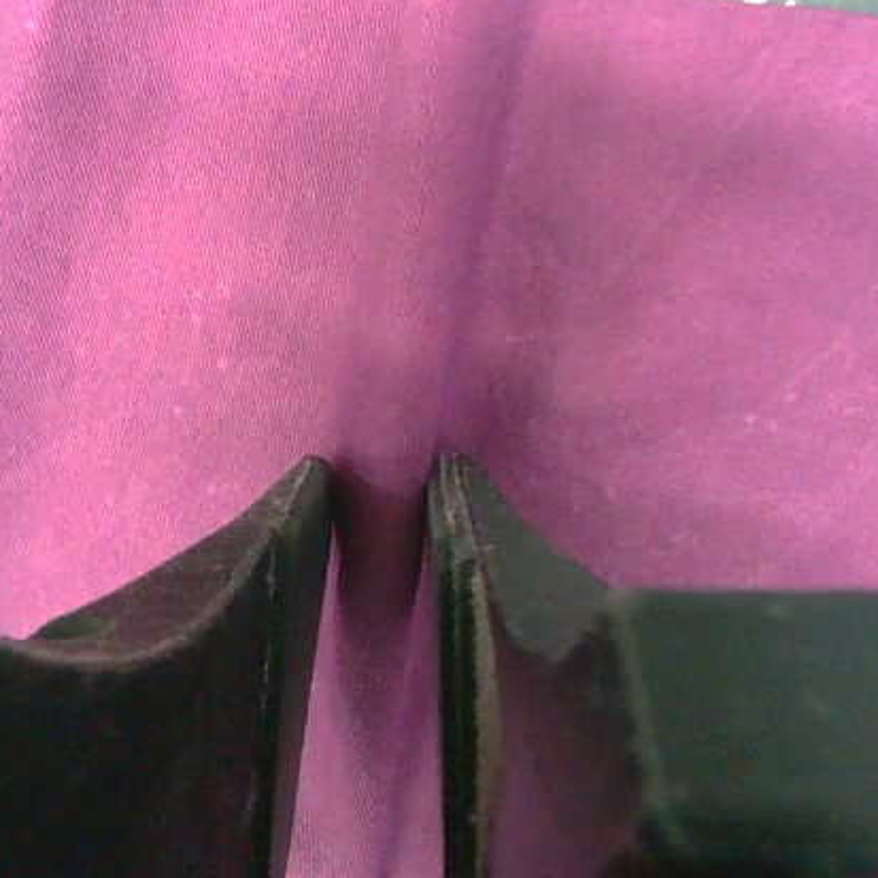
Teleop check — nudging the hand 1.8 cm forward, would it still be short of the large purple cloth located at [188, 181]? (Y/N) Y
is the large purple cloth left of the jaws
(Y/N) Y
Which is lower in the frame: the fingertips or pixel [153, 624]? pixel [153, 624]
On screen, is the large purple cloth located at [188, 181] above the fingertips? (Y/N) Y
